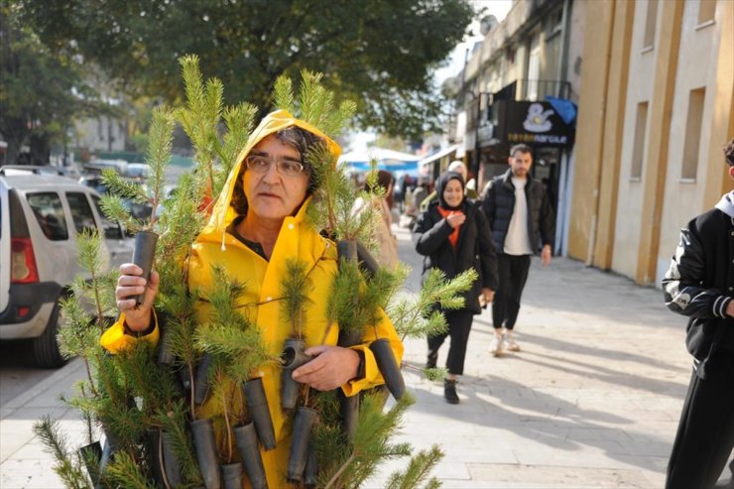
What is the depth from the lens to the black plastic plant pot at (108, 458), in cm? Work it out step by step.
Edge pixels: (112, 432), (103, 488)
Real size across the line of sight ≈ 15.5 cm
Size in the image = √((112 - 103)² + (488 - 432)²) = 57 px
Focal length ≈ 770 px
Distance from the camera = focal length × real size / size in the image = 770 × 15.5 / 57 = 209.4 cm
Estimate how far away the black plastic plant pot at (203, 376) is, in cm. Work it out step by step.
Edge pixels: (205, 353), (199, 405)
Real size across the line of sight ≈ 13.7 cm
Size in the image = √((205 - 199)² + (405 - 353)²) = 52 px
Distance from the camera = focal length × real size / size in the image = 770 × 13.7 / 52 = 202.9 cm
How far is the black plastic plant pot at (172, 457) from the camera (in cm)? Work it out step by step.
Edge pixels: (162, 432), (176, 488)
Real size across the line of sight ≈ 15.2 cm
Size in the image = √((176 - 162)² + (488 - 432)²) = 58 px
Distance from the camera = focal length × real size / size in the image = 770 × 15.2 / 58 = 201.8 cm
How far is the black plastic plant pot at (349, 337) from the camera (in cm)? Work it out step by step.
Edge pixels: (338, 338), (362, 338)
Real size across the line of sight ≈ 6.5 cm
Size in the image = 362 - 338 = 24 px
Distance from the camera = focal length × real size / size in the image = 770 × 6.5 / 24 = 208.5 cm
